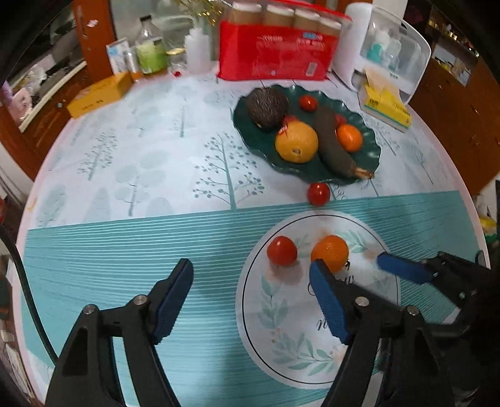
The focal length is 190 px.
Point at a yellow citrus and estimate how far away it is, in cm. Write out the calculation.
Location: (297, 141)
Endpoints: (277, 132), (317, 152)
Span in pixels = √((317 − 277)² + (152 − 132)²) = 45 px
Physical span ≈ 5.4 cm
Depth = focal length × physical span ÷ span in pixels = 190 × 5.4 ÷ 45 = 22.8 cm
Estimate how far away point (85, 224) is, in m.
0.192
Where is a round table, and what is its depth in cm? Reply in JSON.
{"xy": [131, 176], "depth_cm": 22.9}
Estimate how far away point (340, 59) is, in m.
0.361
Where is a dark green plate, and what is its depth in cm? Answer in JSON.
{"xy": [250, 131], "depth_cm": 24.8}
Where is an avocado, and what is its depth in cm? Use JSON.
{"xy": [267, 106], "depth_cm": 23.3}
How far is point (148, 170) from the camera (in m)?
0.234
